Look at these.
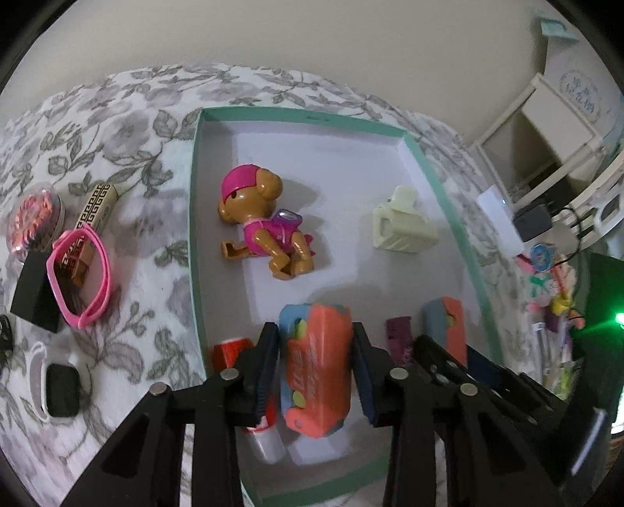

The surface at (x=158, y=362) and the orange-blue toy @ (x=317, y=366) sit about 9.8 centimetres from each other.
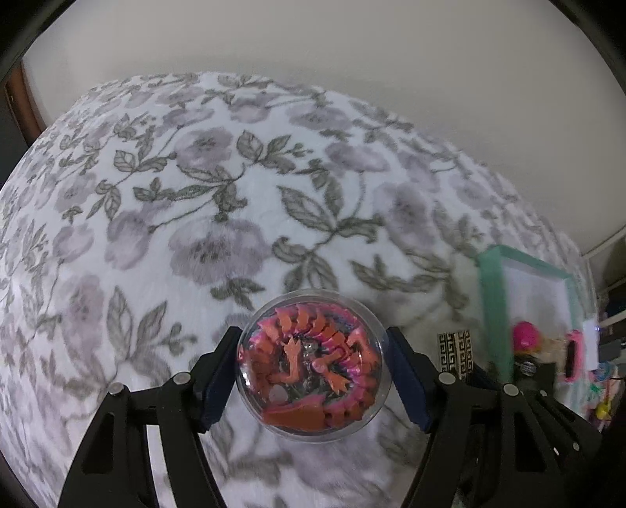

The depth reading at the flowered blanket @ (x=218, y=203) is 18.1 centimetres.
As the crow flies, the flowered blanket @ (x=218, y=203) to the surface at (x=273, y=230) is 5.2 centimetres.
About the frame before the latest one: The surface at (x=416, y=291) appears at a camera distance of 18.6 centimetres.
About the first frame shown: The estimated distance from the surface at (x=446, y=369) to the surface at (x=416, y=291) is 8.6 centimetres.
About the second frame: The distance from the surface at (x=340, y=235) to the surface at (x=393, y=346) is 10.5 centimetres.
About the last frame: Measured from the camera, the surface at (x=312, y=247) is 17.8 centimetres away.
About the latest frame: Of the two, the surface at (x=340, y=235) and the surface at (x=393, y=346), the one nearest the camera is the surface at (x=393, y=346).
